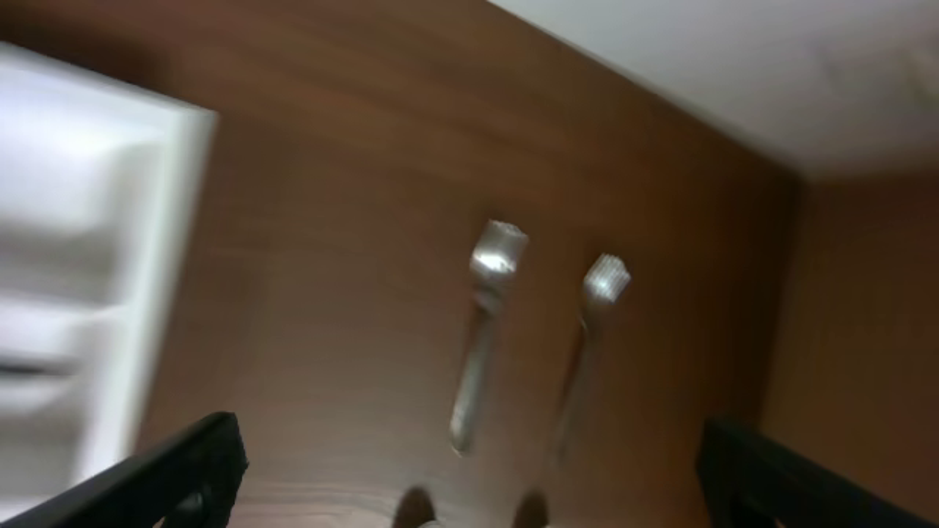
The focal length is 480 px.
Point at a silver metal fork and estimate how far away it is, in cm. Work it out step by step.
Location: (501, 247)
Edges: (450, 425), (506, 223)
Apparent span = √((506 - 450)² + (425 - 223)²) = 210 px
Real span ≈ 17.3 cm
Distance from the camera = focal length × real span / apparent span = 480 × 17.3 / 210 = 39.5 cm
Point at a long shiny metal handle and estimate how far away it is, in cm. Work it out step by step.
Location: (464, 417)
Edges: (457, 450), (488, 310)
Apparent span = √((488 - 457)² + (450 - 310)²) = 143 px
Real span ≈ 11.8 cm
Distance from the camera = focal length × real span / apparent span = 480 × 11.8 / 143 = 39.6 cm
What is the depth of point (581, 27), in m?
0.411
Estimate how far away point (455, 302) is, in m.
0.385
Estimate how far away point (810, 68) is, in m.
0.401
